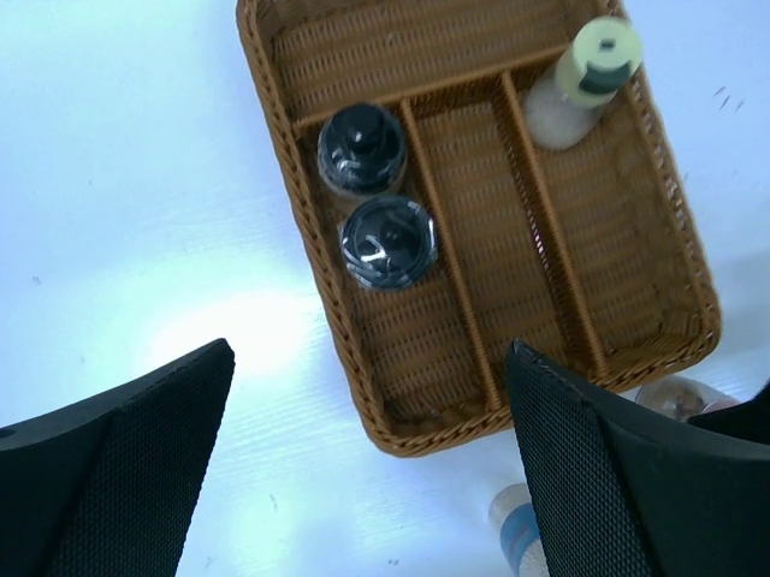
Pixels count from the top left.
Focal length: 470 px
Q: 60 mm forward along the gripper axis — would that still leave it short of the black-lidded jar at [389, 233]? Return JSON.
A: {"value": true}
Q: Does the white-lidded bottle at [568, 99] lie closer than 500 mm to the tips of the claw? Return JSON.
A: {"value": true}
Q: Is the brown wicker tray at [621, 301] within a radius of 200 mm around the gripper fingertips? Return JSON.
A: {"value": false}
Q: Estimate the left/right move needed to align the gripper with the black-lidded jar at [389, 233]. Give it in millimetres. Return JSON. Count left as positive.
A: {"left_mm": -7}
